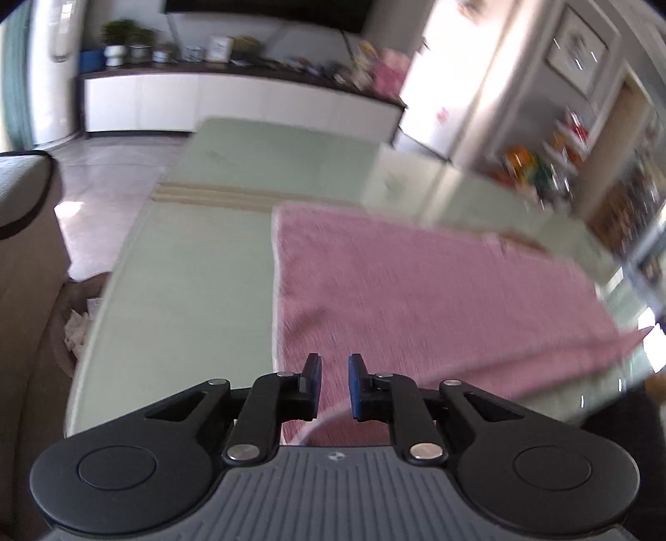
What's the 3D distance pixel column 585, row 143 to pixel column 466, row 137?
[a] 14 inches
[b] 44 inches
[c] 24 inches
b
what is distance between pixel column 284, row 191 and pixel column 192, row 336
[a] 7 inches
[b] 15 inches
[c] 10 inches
c
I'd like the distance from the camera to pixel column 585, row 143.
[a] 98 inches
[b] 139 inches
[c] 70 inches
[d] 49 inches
c
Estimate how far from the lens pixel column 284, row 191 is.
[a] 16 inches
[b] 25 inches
a
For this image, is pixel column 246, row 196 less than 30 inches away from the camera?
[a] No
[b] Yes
b
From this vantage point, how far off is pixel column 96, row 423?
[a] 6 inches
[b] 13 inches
a
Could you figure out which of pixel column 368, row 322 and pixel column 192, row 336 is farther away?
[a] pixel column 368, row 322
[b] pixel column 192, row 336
a
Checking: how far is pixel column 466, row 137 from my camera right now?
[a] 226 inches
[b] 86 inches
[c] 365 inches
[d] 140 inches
b
